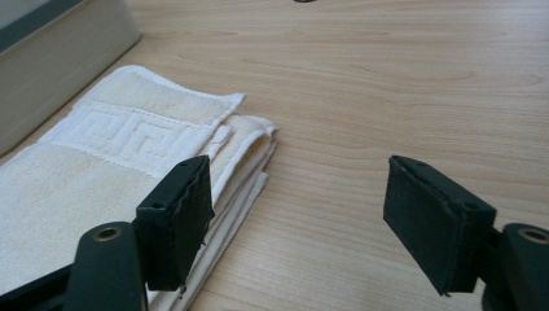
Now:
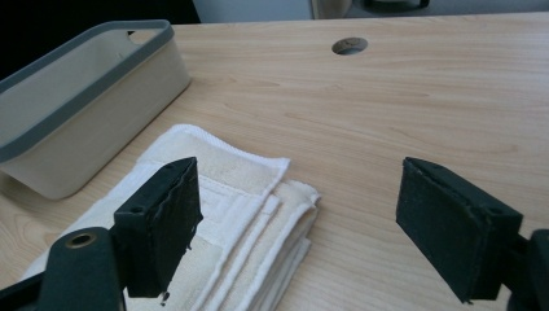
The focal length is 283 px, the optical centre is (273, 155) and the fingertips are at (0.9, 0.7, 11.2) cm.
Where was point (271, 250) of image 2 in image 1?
[221, 177]
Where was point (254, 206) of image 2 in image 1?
[202, 136]
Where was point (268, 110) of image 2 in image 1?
[225, 58]
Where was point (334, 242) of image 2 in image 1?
[293, 174]
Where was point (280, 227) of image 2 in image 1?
[231, 154]
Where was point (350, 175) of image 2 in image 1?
[309, 110]
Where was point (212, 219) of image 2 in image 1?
[157, 154]
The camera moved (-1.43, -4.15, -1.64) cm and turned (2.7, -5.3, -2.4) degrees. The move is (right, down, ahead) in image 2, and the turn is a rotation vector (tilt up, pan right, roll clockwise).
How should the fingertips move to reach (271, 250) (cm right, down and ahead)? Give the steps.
In image 1: (221, 177)
Lens distortion: small
Without the rotation = (221, 177) rotated by (-2.7, 5.3, 2.4) degrees = (246, 188)
Disparity in y = 188 − 250 = -62 px
Pixels from centre = 188 − 155 = 33 px
Depth = (focal length × move down − pixels from centre × move ahead) ÷ disparity = (283 × (-4.15) − 33 × (-1.64)) ÷ (-62) = (-1174.45 − (-54.12)) ÷ (-62) = -1120.33 ÷ (-62) = 18.1 cm
Right of the camera = (x − centre x) × depth ÷ focal length = (271 − 273) × 18.1 ÷ 283 = -0.1 cm
Down from the camera = (y − centre y) × depth ÷ focal length = (250 − 155) × 18.1 ÷ 283 = 6.1 cm
From the fingertips = (right, down, depth) − fingertips = (-0.1, 6.1, 18.1) − (0.9, 0.7, 11.2) = (-1.0, 5.4, 6.9) cm
If I closed now, would that point be between the fingertips? no
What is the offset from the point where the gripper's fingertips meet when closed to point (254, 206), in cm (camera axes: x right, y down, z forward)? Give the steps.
In image 1: (202, 136)
Lens distortion: small
Without the rotation = (202, 136) rotated by (-2.7, 5.3, 2.4) degrees = (230, 147)
Disparity in y = 147 − 206 = -59 px
Pixels from centre = 147 − 155 = -8 px
Depth = (focal length × move down − pixels from centre × move ahead) ÷ disparity = (283 × (-4.15) − (-8) × (-1.64)) ÷ (-59) = (-1174.45 − 13.12) ÷ (-59) = -1187.57 ÷ (-59) = 20.1 cm
Right of the camera = (x − centre x) × depth ÷ focal length = (254 − 273) × 20.1 ÷ 283 = -1.3 cm
Down from the camera = (y − centre y) × depth ÷ focal length = (206 − 155) × 20.1 ÷ 283 = 3.6 cm
From the fingertips = (right, down, depth) − fingertips = (-1.3, 3.6, 20.1) − (0.9, 0.7, 11.2) = (-2.2, 2.9, 8.9) cm
If I closed now, would that point be between the fingertips? no
